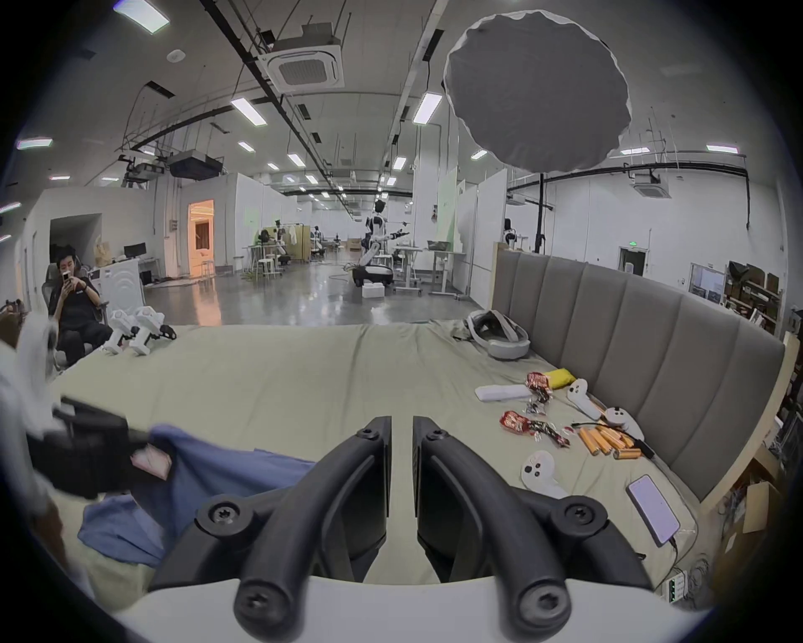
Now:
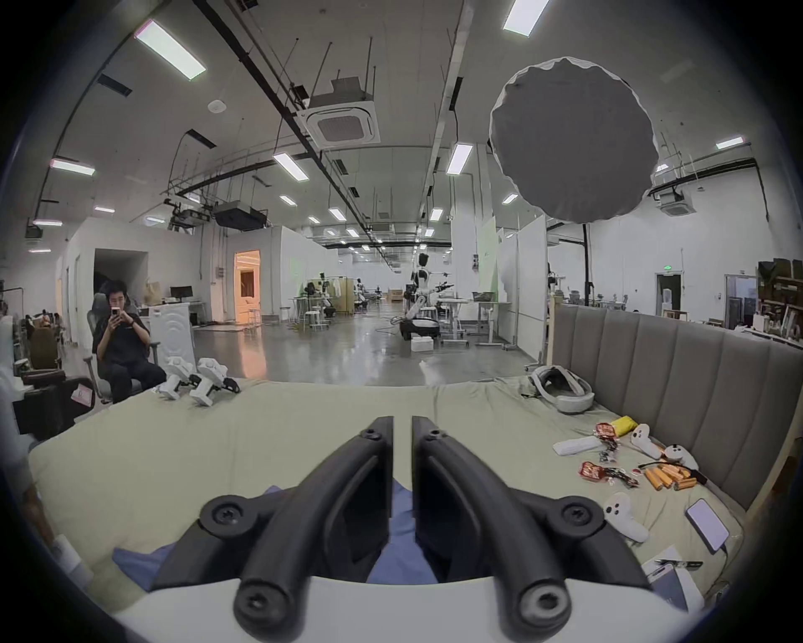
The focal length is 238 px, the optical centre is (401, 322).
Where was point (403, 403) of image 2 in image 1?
[329, 341]
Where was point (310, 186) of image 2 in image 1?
[268, 132]
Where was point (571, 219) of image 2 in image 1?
[525, 166]
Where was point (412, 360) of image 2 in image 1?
[363, 306]
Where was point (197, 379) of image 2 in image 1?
[137, 330]
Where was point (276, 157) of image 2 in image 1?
[234, 102]
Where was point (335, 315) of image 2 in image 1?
[290, 263]
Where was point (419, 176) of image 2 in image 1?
[385, 124]
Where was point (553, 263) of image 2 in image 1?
[515, 220]
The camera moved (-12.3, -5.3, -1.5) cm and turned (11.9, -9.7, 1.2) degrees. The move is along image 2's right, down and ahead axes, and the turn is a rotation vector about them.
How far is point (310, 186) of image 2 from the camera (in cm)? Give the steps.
In image 1: (268, 132)
Lens distortion: too large to triangulate
Depth ~ 618.3 cm
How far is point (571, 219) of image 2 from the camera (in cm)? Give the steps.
In image 1: (525, 166)
Lens distortion: too large to triangulate
Depth ~ 92.4 cm
